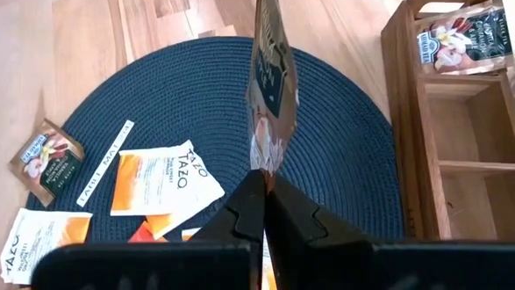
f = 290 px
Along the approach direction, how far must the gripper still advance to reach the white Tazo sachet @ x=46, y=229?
12.2 cm
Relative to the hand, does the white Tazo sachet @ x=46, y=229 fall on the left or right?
left
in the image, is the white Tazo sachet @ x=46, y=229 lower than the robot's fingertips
yes
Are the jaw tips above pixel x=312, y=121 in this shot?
no
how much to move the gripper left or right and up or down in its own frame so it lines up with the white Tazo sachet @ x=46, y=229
19.4 cm left, 12.5 cm down
